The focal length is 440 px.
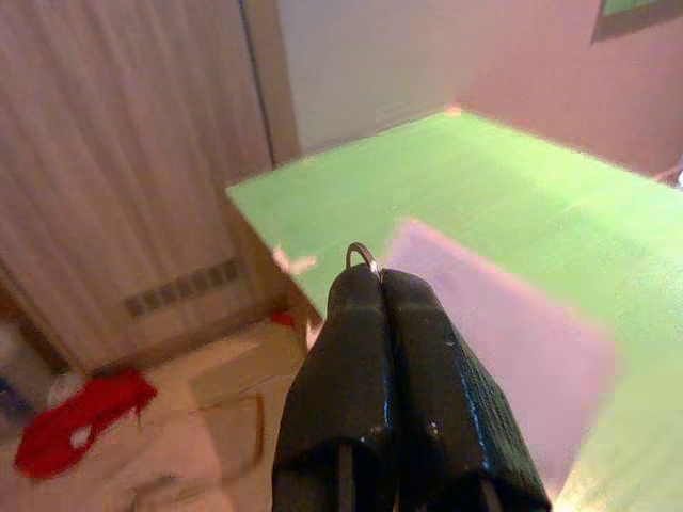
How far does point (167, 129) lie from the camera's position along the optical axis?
749 millimetres

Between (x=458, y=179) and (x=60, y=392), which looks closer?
(x=458, y=179)

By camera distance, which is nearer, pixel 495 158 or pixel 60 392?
pixel 495 158

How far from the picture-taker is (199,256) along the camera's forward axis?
2.944 ft

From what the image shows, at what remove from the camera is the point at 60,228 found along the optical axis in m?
0.77

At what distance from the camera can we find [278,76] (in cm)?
63.7

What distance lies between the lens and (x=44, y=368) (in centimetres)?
90.8

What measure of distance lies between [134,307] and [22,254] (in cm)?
21.8

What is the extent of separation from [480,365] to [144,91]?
30.54 inches

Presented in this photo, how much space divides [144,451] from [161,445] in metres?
0.03

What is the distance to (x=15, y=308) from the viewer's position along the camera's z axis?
0.83 meters

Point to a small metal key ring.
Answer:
(361, 257)

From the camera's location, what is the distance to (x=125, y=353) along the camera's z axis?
945 millimetres

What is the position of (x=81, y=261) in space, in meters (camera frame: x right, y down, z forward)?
(-0.490, 0.011, 0.808)

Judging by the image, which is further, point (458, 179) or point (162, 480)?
point (162, 480)

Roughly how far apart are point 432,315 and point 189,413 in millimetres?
960

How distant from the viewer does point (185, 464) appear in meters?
0.83

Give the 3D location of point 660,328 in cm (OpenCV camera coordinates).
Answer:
(27.1, 6.2, 36.9)
